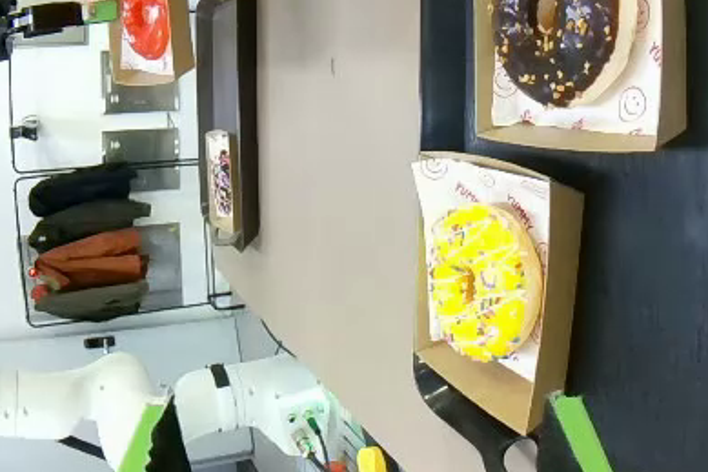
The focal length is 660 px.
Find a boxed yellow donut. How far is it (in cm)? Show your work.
Position in the image: (501, 225)
Edge pixels: (481, 408), (498, 160)
Span in the image = sqrt((498 - 481)^2 + (408 - 160)^2) = 249 px
Actual span ≈ 14.9 cm
Depth = focal length * actual span / span in the image = 660 * 14.9 / 249 = 39.5 cm
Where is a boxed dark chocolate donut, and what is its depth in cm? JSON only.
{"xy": [577, 2], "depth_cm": 27.8}
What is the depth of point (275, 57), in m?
0.798
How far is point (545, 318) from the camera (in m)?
0.334
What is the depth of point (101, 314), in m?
4.021
